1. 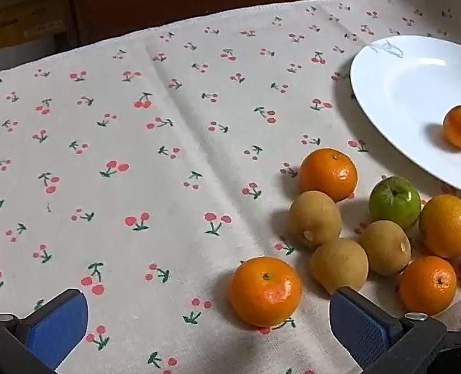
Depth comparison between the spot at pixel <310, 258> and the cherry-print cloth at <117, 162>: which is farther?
the cherry-print cloth at <117, 162>
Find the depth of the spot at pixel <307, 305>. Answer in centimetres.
around 20.1 centimetres
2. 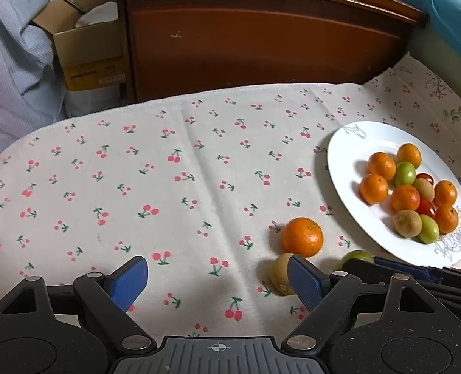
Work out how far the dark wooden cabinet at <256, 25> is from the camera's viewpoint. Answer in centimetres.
around 33.3 centimetres
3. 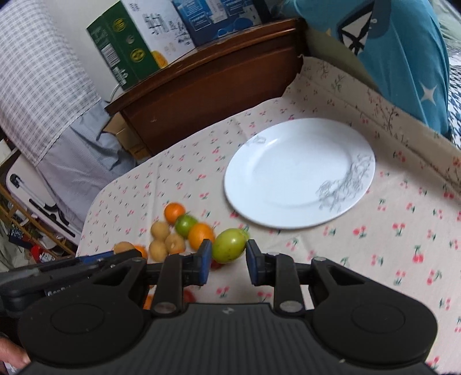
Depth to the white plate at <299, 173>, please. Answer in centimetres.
around 26.7 centimetres
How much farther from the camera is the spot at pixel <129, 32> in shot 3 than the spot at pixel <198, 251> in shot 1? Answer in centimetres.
9.3 centimetres
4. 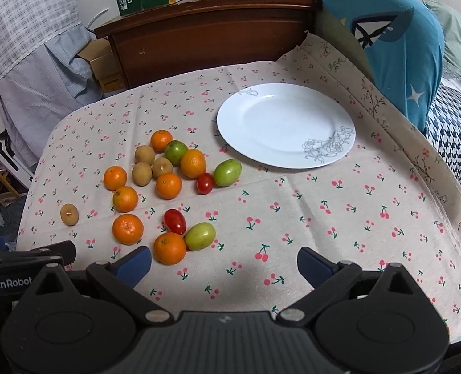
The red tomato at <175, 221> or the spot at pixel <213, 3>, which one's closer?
the red tomato at <175, 221>
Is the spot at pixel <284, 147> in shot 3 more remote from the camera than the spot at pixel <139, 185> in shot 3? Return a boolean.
false
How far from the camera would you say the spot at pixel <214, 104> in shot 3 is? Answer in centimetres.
around 45.9 centimetres
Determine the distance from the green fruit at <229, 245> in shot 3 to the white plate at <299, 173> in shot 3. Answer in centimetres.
around 13.4 centimetres
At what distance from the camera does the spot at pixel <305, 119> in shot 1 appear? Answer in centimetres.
around 29.5 centimetres
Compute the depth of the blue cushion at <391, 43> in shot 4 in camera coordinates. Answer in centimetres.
around 19.4 centimetres
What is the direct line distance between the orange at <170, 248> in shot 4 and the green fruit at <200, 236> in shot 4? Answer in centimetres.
around 3.1 centimetres
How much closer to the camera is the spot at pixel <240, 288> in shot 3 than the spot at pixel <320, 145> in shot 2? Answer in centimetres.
11.1 centimetres
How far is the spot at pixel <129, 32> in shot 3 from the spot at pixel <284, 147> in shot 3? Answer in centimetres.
around 38.7 centimetres
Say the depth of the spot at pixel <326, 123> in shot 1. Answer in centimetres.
around 29.1 centimetres
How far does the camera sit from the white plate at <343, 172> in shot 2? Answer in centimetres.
around 27.1 centimetres
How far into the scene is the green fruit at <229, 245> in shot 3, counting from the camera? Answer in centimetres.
around 20.3 centimetres
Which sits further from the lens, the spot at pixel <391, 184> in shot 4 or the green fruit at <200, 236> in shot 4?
the spot at pixel <391, 184> in shot 4
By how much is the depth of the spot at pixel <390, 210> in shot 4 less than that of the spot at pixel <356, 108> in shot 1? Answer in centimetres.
8.3 centimetres
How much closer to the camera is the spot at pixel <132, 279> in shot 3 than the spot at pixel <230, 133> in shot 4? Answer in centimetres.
23.8 centimetres
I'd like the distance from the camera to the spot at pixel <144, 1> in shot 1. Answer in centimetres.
around 40.3 centimetres
